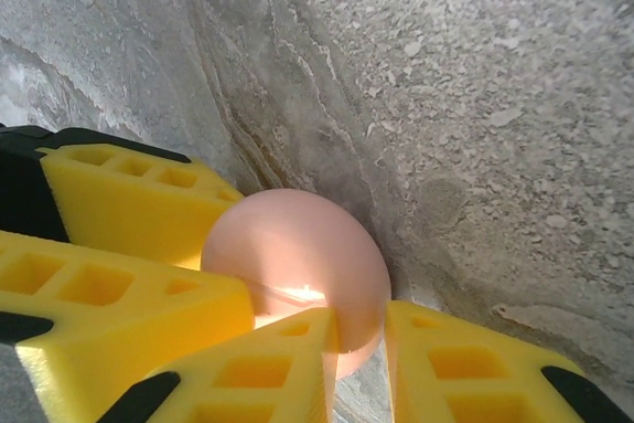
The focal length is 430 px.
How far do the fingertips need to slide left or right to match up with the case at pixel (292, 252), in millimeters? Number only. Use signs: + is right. -14
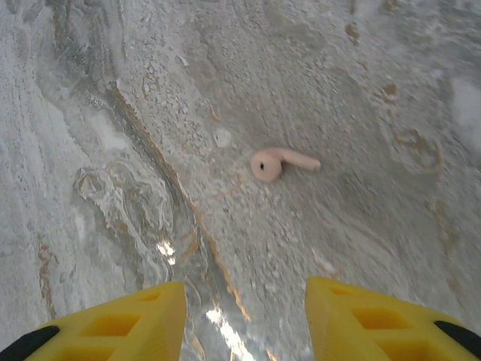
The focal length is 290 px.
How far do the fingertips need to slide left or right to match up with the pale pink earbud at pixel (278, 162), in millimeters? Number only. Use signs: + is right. 17
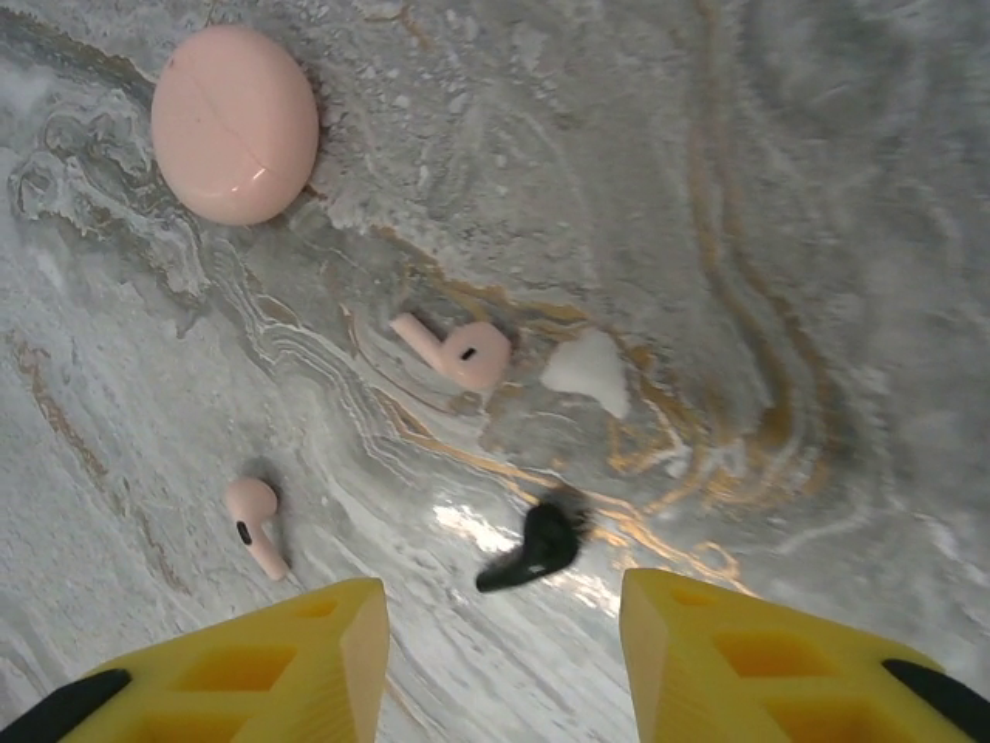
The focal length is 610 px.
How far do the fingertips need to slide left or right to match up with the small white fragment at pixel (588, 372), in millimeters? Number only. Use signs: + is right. 21
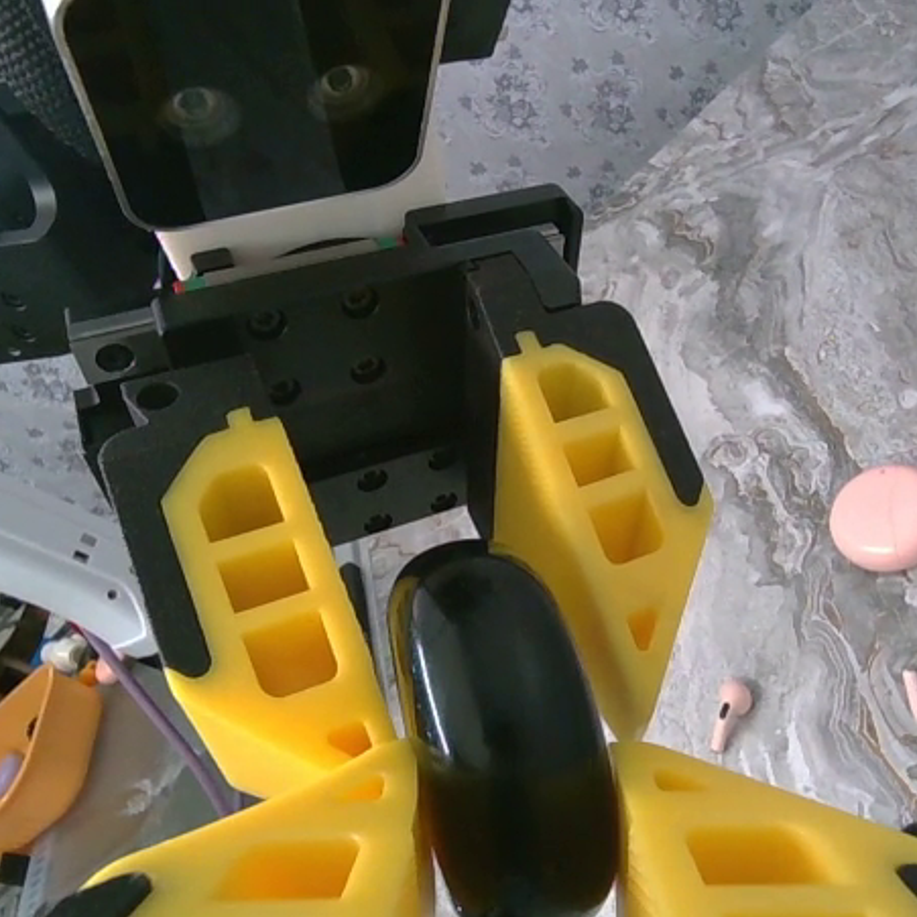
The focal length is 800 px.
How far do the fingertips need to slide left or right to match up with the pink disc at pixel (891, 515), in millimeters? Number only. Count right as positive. 162
